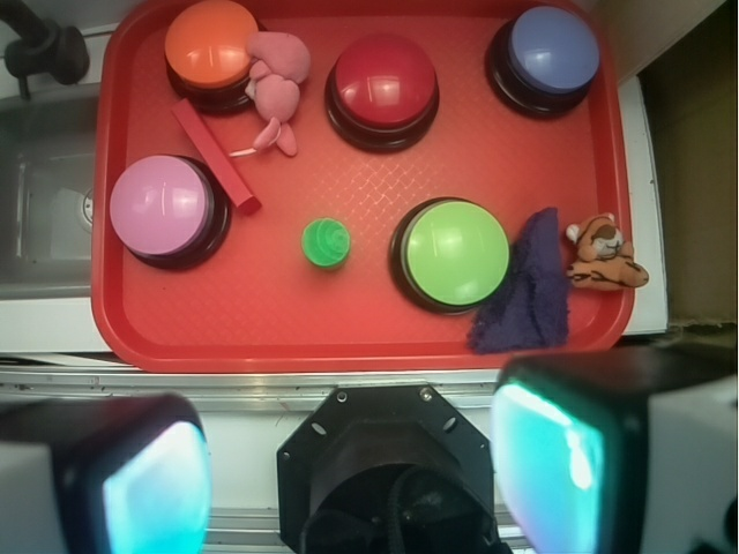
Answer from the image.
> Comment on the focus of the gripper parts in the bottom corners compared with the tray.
Blurry, while the tray is fairly sharp.
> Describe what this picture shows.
A red tray seen from above holds five colored dome buttons, two small soft toys, a red stick, a green cylinder and a dark purple cloth, with parts of a robot or gripper in the foreground.
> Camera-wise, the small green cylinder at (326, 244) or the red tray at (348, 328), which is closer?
The small green cylinder.
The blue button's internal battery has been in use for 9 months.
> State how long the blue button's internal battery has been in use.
9 months
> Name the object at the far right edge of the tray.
It is a small tiger toy.
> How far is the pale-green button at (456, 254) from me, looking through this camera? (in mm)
256 millimetres.
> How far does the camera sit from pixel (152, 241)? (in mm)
267 millimetres.
